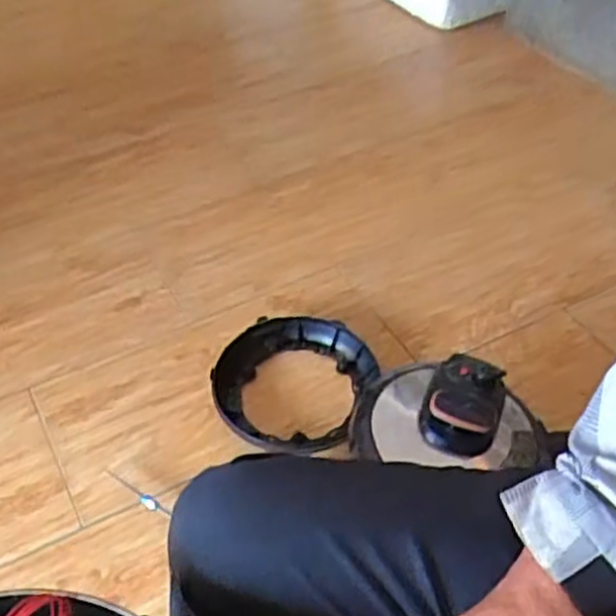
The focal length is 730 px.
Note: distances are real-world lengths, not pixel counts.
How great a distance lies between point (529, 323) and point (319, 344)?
0.382 meters

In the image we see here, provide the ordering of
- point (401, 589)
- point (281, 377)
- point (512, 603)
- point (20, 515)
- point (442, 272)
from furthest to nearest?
point (442, 272), point (281, 377), point (20, 515), point (401, 589), point (512, 603)

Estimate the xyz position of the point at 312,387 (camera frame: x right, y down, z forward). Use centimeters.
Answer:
(0.8, 13.5, 121.4)

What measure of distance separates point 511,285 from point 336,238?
0.351 meters

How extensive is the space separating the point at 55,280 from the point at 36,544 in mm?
586

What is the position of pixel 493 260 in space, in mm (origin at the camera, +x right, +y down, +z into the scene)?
(359, -89, 1435)

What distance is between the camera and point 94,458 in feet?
3.641

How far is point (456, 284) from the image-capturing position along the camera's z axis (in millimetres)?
1379

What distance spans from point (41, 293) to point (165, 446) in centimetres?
49.1

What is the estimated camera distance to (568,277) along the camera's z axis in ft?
4.609

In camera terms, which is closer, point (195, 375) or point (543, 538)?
point (543, 538)

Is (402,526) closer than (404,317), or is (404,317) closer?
(402,526)

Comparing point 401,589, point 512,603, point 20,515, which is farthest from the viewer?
point 20,515

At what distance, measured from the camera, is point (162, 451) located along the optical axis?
112.4 centimetres

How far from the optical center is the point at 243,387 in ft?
3.911

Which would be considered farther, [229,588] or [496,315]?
[496,315]

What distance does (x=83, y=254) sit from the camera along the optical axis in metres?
1.486

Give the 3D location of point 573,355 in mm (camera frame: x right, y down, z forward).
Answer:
(463, 87, 1277)

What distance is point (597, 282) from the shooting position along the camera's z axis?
1.399m

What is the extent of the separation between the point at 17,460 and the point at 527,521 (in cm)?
94.4

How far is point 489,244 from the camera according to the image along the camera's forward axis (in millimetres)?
1459

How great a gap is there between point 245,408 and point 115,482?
0.762 feet

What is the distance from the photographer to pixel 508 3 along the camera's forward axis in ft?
6.661
